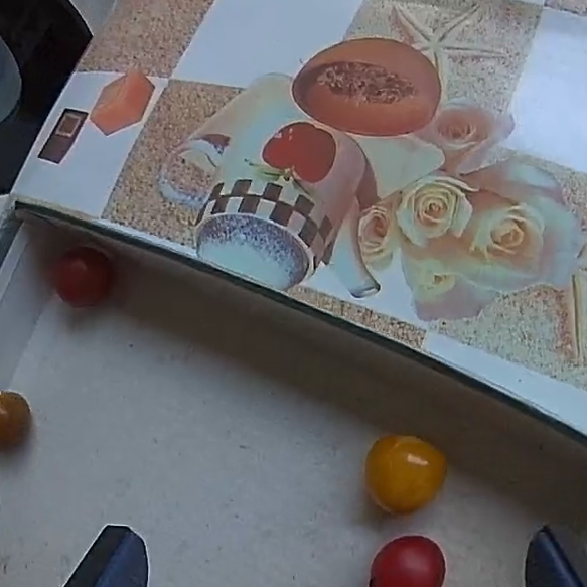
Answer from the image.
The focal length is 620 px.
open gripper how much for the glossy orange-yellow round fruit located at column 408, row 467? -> 2 cm.
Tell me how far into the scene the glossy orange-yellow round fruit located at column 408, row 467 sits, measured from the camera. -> 16 cm.
